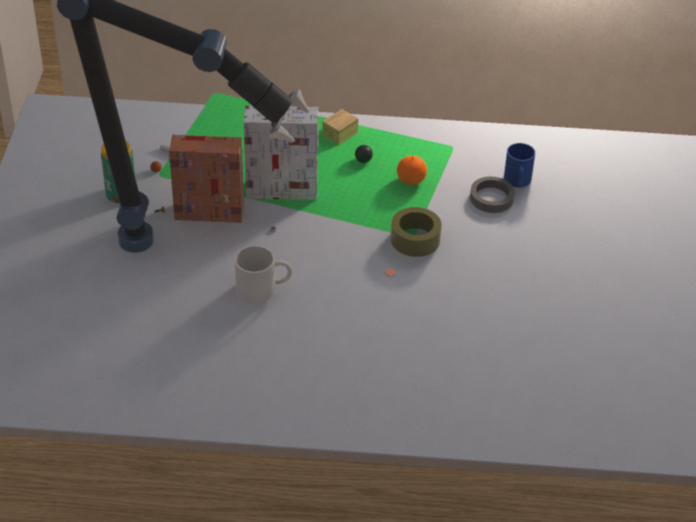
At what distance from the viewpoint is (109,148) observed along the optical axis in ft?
9.594

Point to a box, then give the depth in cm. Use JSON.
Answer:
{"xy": [281, 158], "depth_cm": 316.1}

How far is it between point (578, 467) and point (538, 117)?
1.394 meters

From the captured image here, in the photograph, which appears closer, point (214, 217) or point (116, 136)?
point (116, 136)

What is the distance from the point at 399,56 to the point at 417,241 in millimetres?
831

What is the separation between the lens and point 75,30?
273.2 centimetres

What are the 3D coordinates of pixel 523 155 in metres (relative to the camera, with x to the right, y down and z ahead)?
(0.407, -0.245, 3.307)

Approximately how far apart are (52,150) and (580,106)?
4.623 feet

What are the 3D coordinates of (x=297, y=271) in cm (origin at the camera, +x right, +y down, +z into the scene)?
(-11.0, 2.2, 307.6)

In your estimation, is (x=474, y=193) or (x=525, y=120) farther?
(x=525, y=120)

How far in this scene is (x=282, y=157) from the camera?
3159 mm

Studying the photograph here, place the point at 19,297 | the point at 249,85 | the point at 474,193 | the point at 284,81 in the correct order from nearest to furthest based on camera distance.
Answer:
the point at 249,85 < the point at 19,297 < the point at 474,193 < the point at 284,81

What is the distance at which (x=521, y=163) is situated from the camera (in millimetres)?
3246

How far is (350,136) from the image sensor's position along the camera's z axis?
3.408 metres

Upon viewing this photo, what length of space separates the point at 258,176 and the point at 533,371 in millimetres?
776

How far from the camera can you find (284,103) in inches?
110.72

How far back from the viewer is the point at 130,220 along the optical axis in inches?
119.84

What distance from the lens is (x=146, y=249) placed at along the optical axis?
10.191 feet
